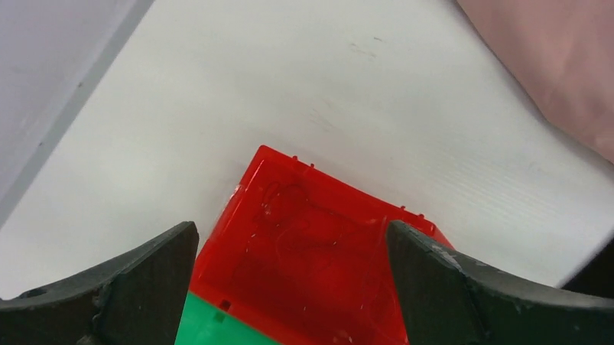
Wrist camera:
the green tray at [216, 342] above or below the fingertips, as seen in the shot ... below
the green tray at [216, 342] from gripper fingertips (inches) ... 8.0
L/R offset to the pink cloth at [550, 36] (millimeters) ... right 236
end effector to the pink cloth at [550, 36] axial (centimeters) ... 21.2
